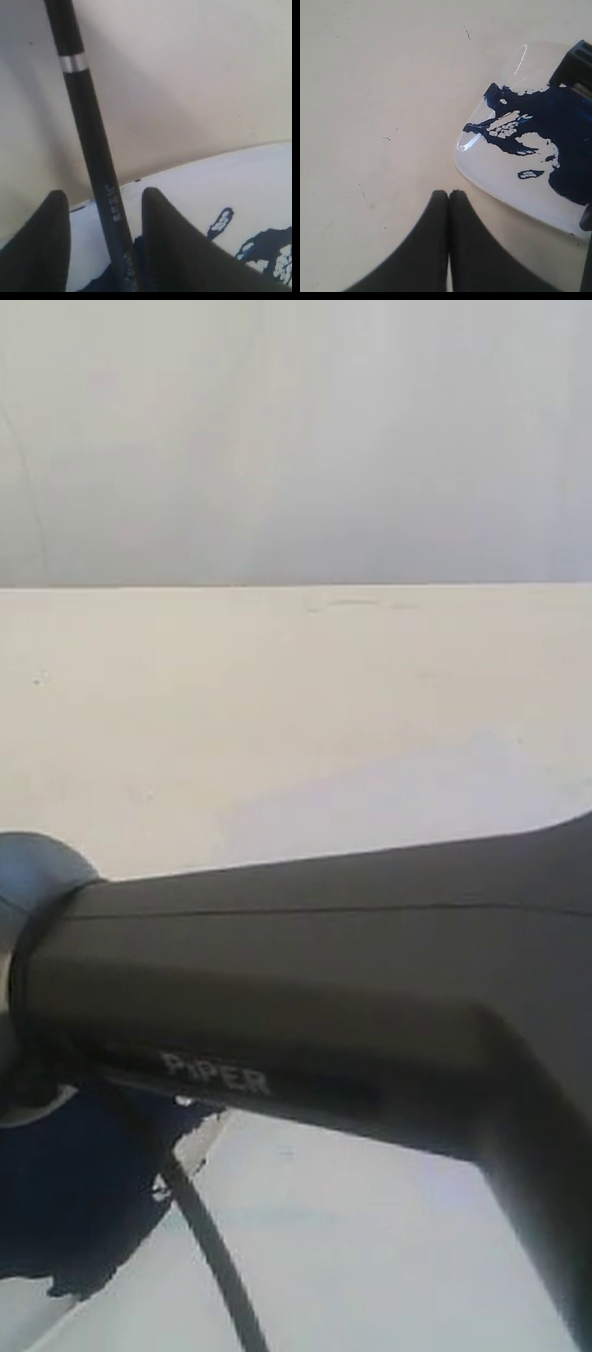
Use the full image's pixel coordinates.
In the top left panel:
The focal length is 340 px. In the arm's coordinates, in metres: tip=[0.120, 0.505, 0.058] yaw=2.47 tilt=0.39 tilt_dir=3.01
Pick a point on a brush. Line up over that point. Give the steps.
Brush: pixel (86, 106)
Going straight down, the gripper lands at: (75, 186)
Error right in the image ≈ -0.003 m
Error up in the image ≈ 0.040 m
Image right, in the arm's axes = (cos(yaw), sin(yaw)) = (cos(2.47), sin(2.47)) = (-0.783, 0.622)
Image up, in the arm's axes = (-sin(yaw), cos(yaw)) = (-0.622, -0.783)
Move = error right × image right + error up × image up = -0.003 × (-0.783, 0.622) + 0.040 × (-0.622, -0.783) = (-0.023, -0.033) m
Target = tip + move = (0.120, 0.505) + (-0.023, -0.033) = (0.097, 0.472) m
Length of the move = √((-0.023)² + (-0.033)²) = 0.040 m
Lined up to begin with (within 0.02 m)? 0.040 ≥ 0.02, so no
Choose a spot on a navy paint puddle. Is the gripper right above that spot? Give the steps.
Navy paint puddle: pixel (284, 250)
Going straight down, the gripper lands at: (75, 186)
Error right in the image ≈ 0.123 m
Error up in the image ≈ -0.048 m
Image right, in the arm's axes = (cos(yaw), sin(yaw)) = (cos(2.47), sin(2.47)) = (-0.783, 0.622)
Image up, in the arm's axes = (-sin(yaw), cos(yaw)) = (-0.622, -0.783)
Move = error right × image right + error up × image up = 0.123 × (-0.783, 0.622) + (-0.048) × (-0.622, -0.783) = (-0.066, 0.114) m
Target = tip + move = (0.120, 0.505) + (-0.066, 0.114) = (0.054, 0.619) m
Length of the move = √((-0.066)² + 0.114²) = 0.132 m
Lined up (within 0.02 m)? 0.132 ≥ 0.02, so no
